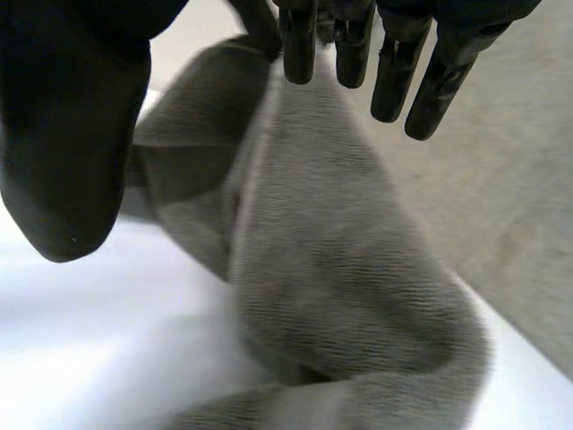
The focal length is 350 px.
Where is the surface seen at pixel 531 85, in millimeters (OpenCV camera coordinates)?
(459, -234, 646)

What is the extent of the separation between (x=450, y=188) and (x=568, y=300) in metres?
0.282

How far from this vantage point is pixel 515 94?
2.183 feet

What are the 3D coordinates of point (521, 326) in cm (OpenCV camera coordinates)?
(42.9, 20.6, 63.0)

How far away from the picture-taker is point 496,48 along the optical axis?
69.3cm

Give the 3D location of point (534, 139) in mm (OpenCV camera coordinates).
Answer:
(458, -133, 638)

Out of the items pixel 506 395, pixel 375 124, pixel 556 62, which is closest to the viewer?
pixel 506 395

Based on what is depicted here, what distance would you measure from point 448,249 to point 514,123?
27.3 cm

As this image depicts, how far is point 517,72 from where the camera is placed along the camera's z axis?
66.4 cm

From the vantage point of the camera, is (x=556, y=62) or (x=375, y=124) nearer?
(x=556, y=62)

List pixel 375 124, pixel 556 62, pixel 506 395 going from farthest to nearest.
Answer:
1. pixel 375 124
2. pixel 556 62
3. pixel 506 395

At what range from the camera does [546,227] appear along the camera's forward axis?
61.6cm

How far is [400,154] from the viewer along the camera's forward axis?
2.744 feet

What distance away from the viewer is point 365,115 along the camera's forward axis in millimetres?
921

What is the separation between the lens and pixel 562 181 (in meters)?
0.603

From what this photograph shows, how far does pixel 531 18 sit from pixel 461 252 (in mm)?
460

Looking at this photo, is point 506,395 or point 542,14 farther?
point 542,14

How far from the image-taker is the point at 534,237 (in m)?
0.627

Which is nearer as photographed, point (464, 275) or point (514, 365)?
point (514, 365)

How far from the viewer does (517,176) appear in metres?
0.655

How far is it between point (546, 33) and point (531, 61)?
0.162 ft

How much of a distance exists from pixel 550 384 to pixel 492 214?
11.69 inches

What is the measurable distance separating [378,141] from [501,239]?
0.364 meters
